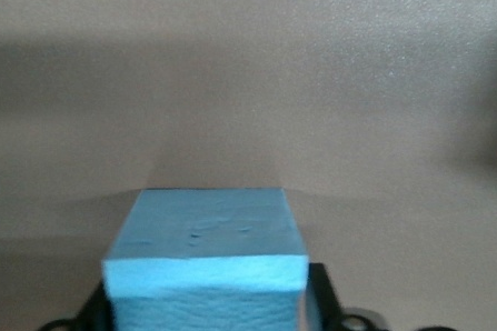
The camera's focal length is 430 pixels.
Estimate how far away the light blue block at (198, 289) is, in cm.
12.7
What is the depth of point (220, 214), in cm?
15.6
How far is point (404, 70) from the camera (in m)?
0.175
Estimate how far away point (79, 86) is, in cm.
17.4
